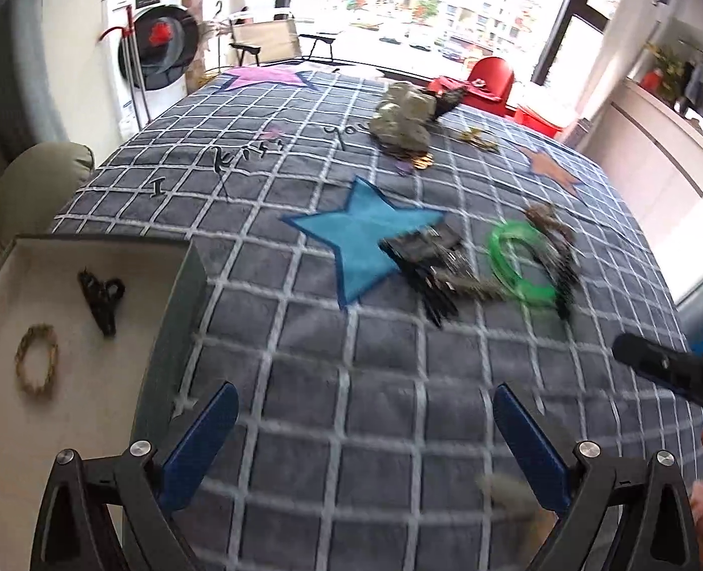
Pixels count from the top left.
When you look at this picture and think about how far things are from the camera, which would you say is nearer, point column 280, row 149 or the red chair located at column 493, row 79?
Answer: Point column 280, row 149
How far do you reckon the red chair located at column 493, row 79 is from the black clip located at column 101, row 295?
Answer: 189.3 cm
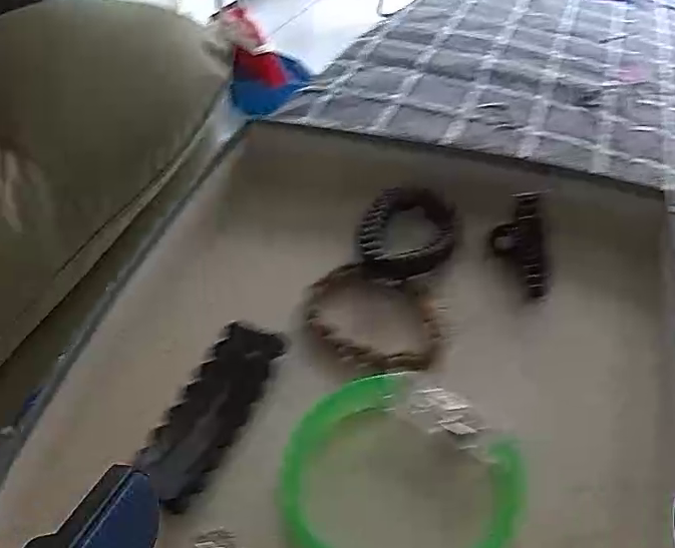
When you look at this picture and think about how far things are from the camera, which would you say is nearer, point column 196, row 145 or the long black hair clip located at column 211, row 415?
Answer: The long black hair clip located at column 211, row 415
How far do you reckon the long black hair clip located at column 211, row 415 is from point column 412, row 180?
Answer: 14.3 cm
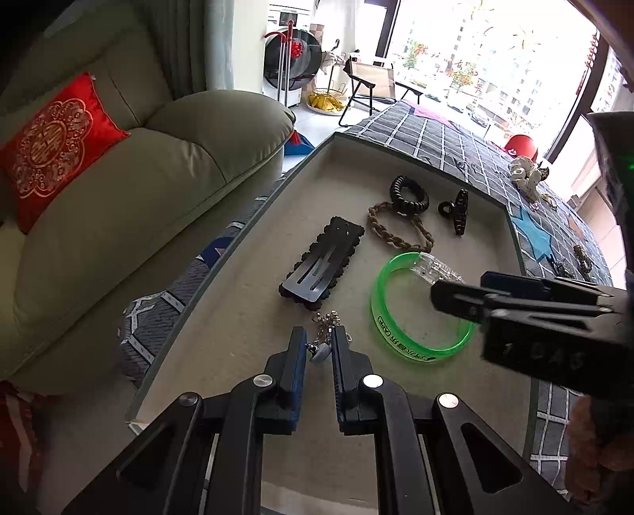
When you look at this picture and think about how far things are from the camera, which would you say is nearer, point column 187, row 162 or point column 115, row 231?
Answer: Point column 115, row 231
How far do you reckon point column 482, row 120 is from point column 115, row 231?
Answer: 244.1 cm
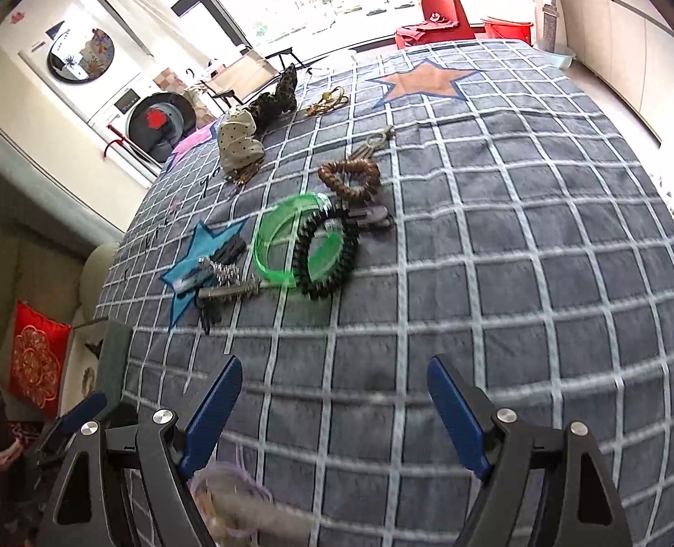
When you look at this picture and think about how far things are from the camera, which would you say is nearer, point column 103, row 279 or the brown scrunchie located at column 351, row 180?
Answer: The brown scrunchie located at column 351, row 180
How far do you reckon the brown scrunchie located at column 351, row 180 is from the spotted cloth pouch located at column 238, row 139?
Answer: 17.2 cm
